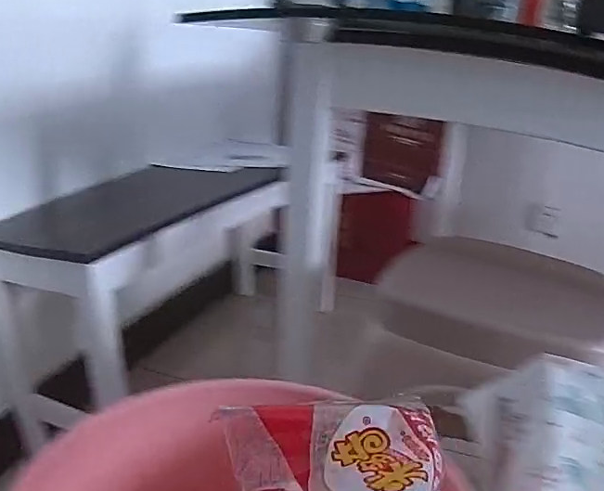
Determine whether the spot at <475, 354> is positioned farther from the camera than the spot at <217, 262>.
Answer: No.
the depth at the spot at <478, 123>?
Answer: 578 mm.
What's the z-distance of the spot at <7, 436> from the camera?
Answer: 953 mm.
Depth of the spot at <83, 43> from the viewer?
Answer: 1028 mm.
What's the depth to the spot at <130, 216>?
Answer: 908 mm.
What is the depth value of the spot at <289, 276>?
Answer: 711 mm.
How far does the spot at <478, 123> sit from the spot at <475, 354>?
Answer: 242 mm.
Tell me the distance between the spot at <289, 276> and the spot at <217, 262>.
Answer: 1000 mm.
